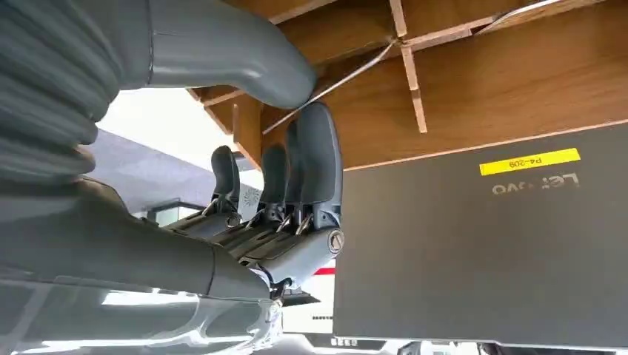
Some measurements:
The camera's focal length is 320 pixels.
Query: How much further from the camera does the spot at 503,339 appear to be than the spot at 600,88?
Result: ~8.2 cm
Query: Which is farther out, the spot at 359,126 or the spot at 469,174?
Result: the spot at 469,174
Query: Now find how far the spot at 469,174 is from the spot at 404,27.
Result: ~21.1 cm
